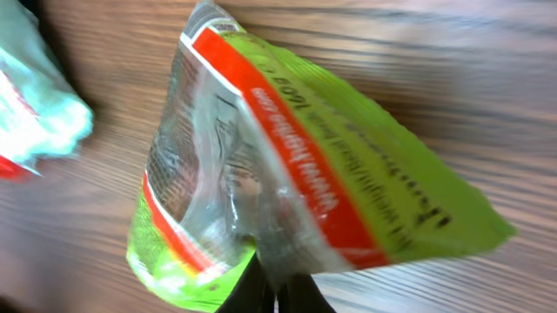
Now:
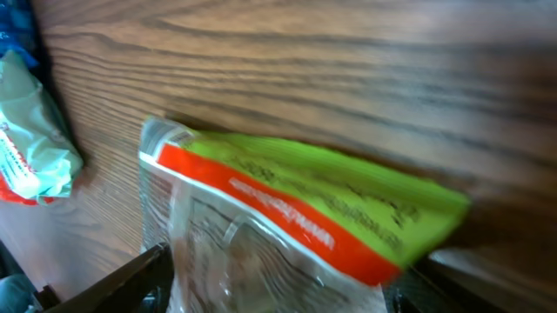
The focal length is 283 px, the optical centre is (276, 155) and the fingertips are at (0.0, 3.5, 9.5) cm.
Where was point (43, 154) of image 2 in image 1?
[45, 95]
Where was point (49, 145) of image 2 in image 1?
[49, 85]
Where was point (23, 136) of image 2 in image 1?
[18, 70]
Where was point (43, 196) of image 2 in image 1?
[37, 155]
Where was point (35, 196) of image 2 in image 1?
[26, 156]
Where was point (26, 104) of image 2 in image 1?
[18, 31]
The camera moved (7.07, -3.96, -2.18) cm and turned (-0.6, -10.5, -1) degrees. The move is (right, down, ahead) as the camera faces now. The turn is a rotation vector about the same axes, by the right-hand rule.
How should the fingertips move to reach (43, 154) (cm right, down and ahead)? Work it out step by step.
Same point in image 1: (45, 95)
Lens distortion: small
Without the rotation = (45, 95) rotated by (0.6, 10.5, 1) degrees = (121, 96)
Disparity in x = 121 - 43 = 78 px
Pixels from centre = 121 - 276 = -155 px
Depth = (focal length * move right - pixels from centre * move ahead) / disparity = (283 * 7.07 - (-155) * (-2.18)) / 78 = (2000.81 - 337.9) / 78 = 1662.91 / 78 = 21.3 cm
Right of the camera: about -17.7 cm
Down from the camera: about -0.1 cm
From the fingertips = (right, down, depth) - fingertips = (-17.7, -0.1, 21.3) - (0.0, 3.5, 9.5) = (-17.7, -3.6, 11.8) cm
If I closed now, would that point be between the fingertips? no
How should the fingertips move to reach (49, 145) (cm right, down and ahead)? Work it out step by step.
Same point in image 1: (49, 85)
Lens distortion: small
Without the rotation = (49, 85) rotated by (0.6, 10.5, 1) degrees = (125, 87)
Disparity in x = 125 - 49 = 76 px
Pixels from centre = 125 - 276 = -151 px
Depth = (focal length * move right - pixels from centre * move ahead) / disparity = (283 * 7.07 - (-151) * (-2.18)) / 76 = (2000.81 - 329.18) / 76 = 1671.63 / 76 = 22.0 cm
Right of the camera: about -17.9 cm
Down from the camera: about -0.8 cm
From the fingertips = (right, down, depth) - fingertips = (-17.9, -0.8, 22.0) - (0.0, 3.5, 9.5) = (-17.9, -4.3, 12.5) cm
If I closed now, would that point be between the fingertips? no
